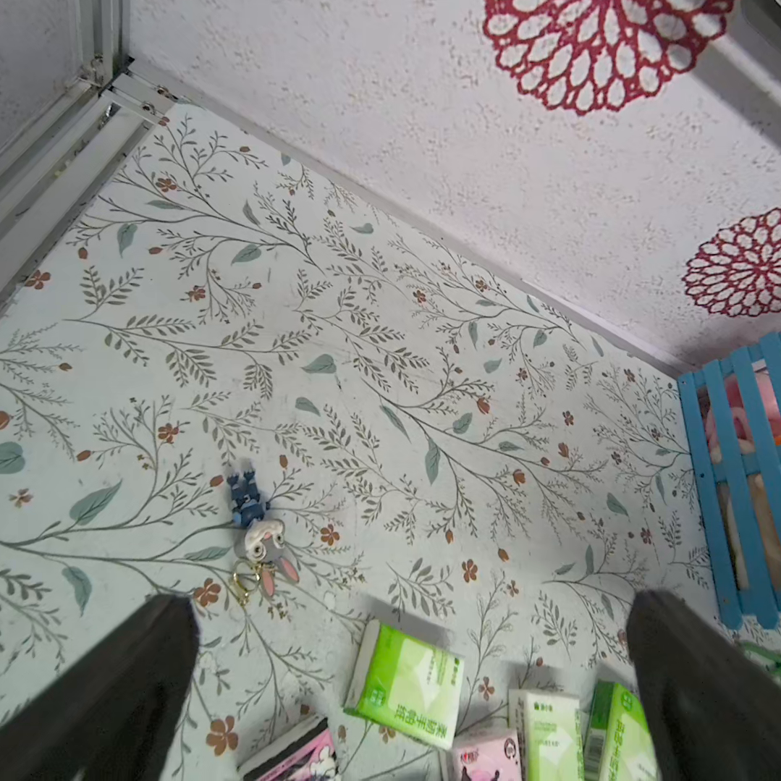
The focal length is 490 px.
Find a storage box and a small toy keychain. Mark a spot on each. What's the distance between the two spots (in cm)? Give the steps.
Storage box: at (408, 677), depth ≈ 33.1 cm
Small toy keychain: at (263, 535), depth ≈ 32.5 cm
Offset across the image ≈ 13.4 cm
Depth offset = 33.1 - 32.5 = 0.6 cm
Total distance = √(offset across the image² + depth offset²) = √(13.4² + 0.6²) = 13.4 cm
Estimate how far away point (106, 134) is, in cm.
44.7
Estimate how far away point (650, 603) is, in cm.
8.9
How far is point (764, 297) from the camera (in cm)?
62.6
